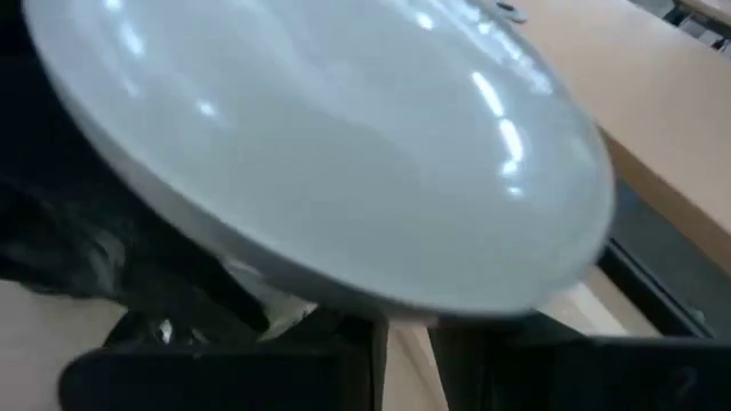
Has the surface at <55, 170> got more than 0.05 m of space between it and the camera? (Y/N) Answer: Y.
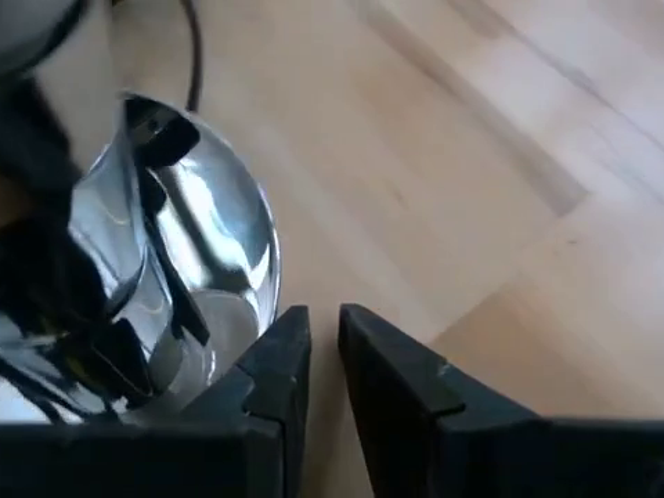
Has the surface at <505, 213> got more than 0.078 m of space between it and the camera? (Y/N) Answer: Y.
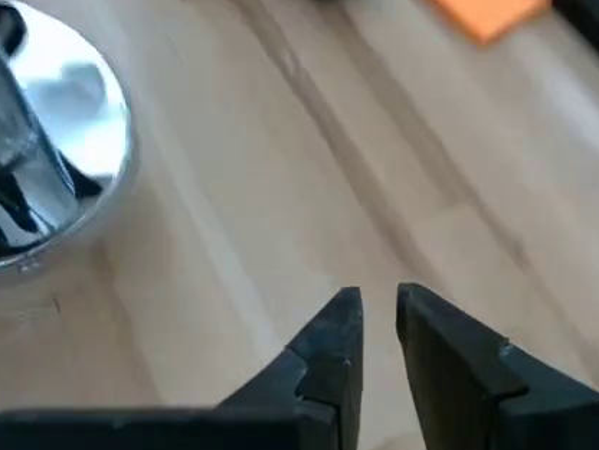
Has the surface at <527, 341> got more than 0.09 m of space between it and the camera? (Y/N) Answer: Y.
